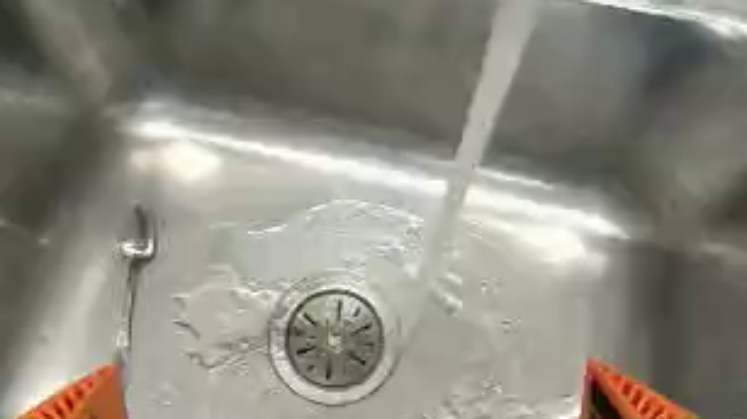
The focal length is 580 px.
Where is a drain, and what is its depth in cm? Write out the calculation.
Pixel: (329, 327)
Edge pixels: (330, 283), (330, 403)
Size in pixels = 403 - 283 = 120 px
Real size ≈ 10.2 cm
Distance from the camera = focal length * real size / size in pixels = 580 * 10.2 / 120 = 49.3 cm
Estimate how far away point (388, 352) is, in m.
0.501
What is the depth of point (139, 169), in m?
0.527
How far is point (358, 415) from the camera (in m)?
0.485
